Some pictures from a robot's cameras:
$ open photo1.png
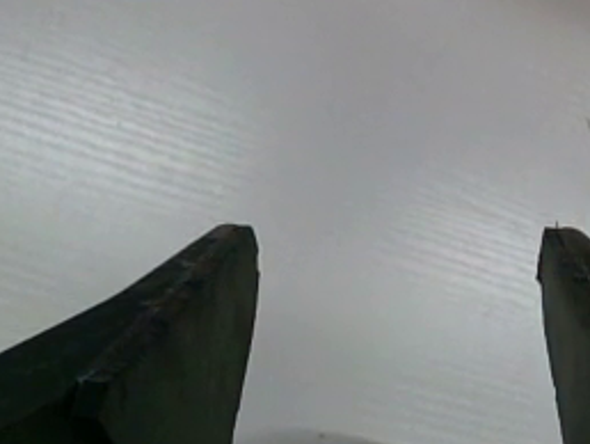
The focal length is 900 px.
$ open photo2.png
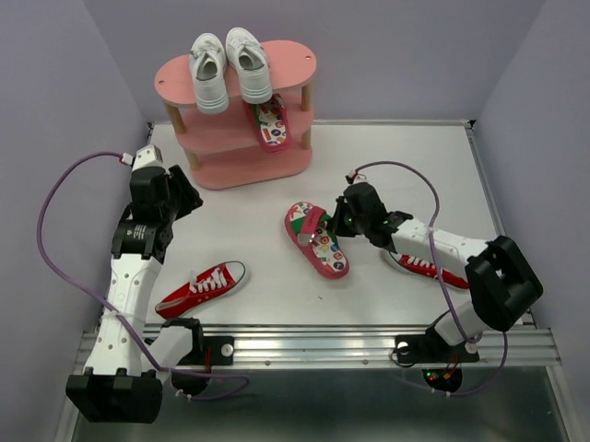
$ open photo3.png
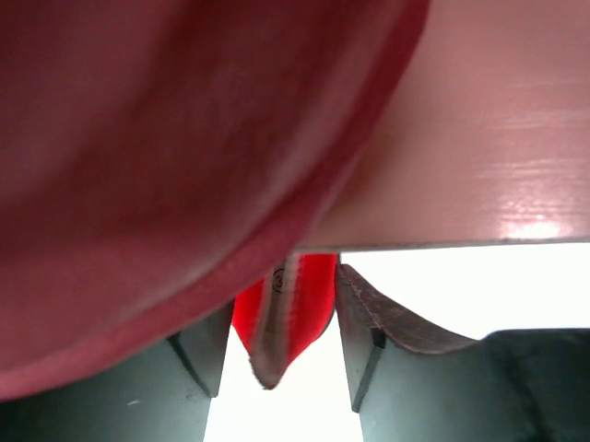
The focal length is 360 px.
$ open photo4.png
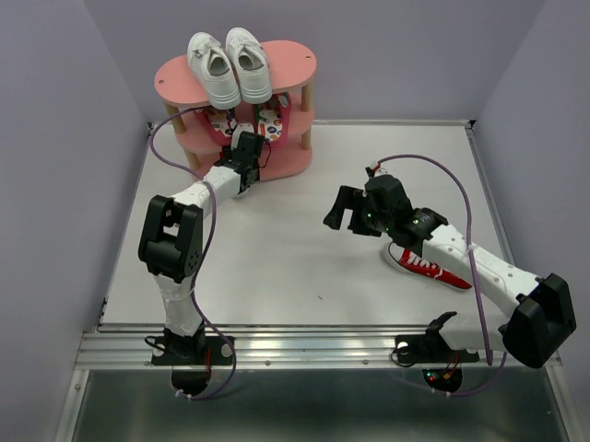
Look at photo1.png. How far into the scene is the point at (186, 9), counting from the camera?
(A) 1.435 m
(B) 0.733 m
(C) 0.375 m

(C) 0.375 m

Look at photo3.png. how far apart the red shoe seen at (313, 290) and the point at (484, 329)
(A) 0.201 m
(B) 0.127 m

(B) 0.127 m

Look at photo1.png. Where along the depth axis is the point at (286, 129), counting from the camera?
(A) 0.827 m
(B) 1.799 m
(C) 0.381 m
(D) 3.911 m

(C) 0.381 m

